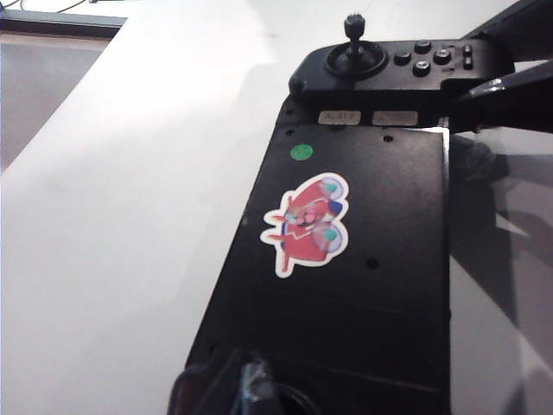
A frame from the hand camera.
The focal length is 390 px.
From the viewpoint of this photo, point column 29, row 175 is 21.1 centimeters away.
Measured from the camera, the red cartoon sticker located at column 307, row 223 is 15.3 centimeters away.
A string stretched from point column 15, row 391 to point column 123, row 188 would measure 10.0 centimeters.
